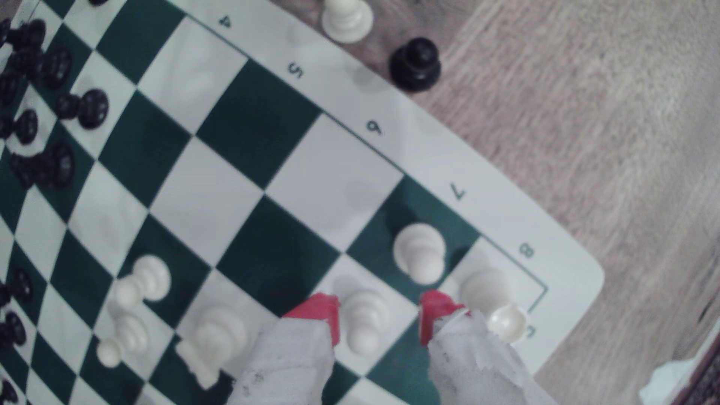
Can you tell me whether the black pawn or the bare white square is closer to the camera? the black pawn
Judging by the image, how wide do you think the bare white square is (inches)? 1.5 inches
